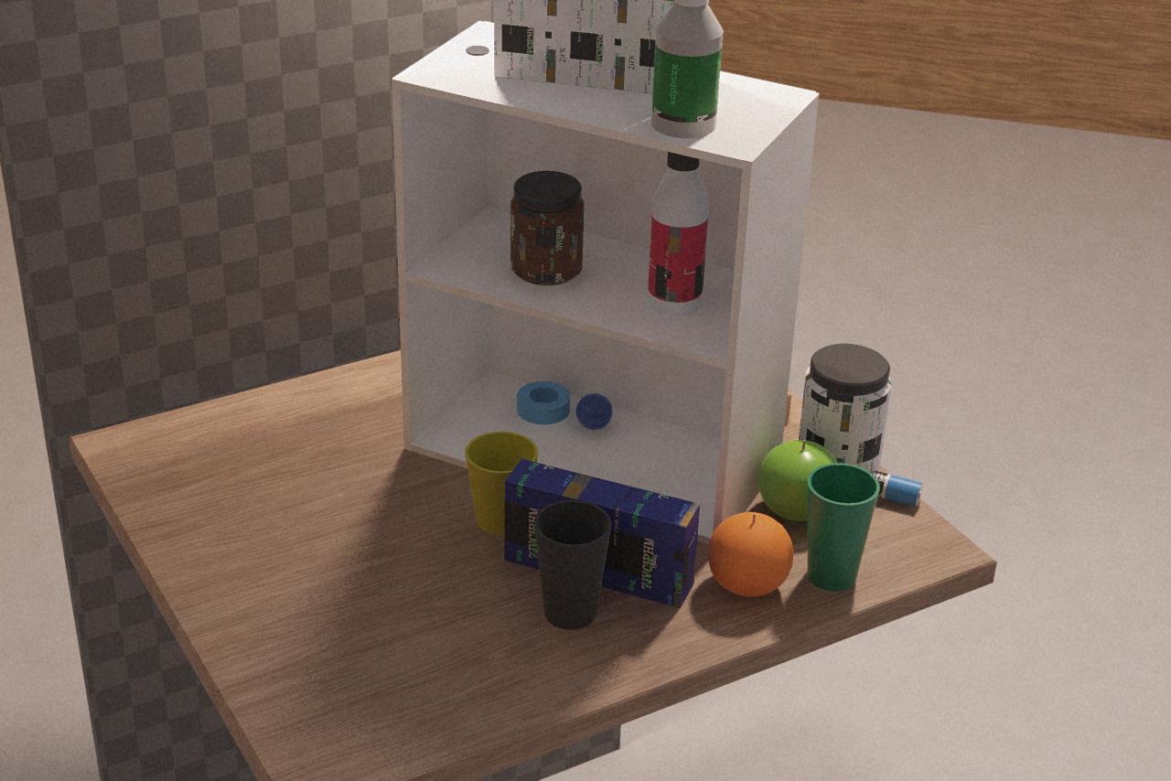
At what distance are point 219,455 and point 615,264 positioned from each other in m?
0.466

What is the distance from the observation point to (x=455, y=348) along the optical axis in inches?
77.48

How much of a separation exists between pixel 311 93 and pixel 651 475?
1.794 feet

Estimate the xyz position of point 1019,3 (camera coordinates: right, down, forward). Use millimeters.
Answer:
(1093, -975, 4582)

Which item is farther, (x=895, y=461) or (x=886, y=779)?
(x=895, y=461)

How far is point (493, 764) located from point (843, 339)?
2348 millimetres

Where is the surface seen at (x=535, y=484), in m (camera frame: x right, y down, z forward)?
(-0.047, 0.089, 1.725)

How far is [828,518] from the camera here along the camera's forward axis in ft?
5.587

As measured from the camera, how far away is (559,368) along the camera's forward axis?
2009 mm

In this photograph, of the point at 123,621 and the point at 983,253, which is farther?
the point at 983,253

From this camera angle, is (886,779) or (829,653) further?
(829,653)

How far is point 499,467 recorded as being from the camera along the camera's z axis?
1.837 meters

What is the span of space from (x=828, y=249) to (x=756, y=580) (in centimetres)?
250.6

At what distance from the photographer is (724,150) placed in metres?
1.598

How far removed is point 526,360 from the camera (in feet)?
6.646

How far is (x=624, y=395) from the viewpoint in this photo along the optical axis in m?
1.987

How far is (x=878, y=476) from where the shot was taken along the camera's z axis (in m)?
1.875
